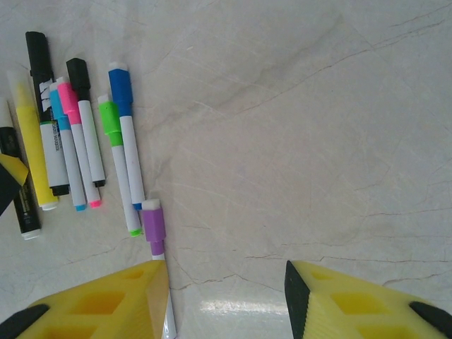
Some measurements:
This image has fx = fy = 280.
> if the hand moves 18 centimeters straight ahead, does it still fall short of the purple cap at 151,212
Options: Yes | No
No
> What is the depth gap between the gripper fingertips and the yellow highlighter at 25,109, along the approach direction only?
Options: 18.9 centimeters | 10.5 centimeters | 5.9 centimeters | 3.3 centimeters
18.9 centimeters
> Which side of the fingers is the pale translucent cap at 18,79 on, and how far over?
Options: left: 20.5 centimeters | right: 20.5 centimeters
left: 20.5 centimeters
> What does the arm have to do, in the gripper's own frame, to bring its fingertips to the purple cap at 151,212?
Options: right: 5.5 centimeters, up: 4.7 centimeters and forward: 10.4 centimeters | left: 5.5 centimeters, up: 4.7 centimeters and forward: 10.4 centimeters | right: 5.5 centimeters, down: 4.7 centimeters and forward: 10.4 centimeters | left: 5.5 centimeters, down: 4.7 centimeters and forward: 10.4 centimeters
left: 5.5 centimeters, down: 4.7 centimeters and forward: 10.4 centimeters
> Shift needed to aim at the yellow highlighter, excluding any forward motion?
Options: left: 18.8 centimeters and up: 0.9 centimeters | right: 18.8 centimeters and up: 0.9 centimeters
left: 18.8 centimeters and up: 0.9 centimeters
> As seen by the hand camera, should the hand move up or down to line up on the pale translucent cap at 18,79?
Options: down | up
up
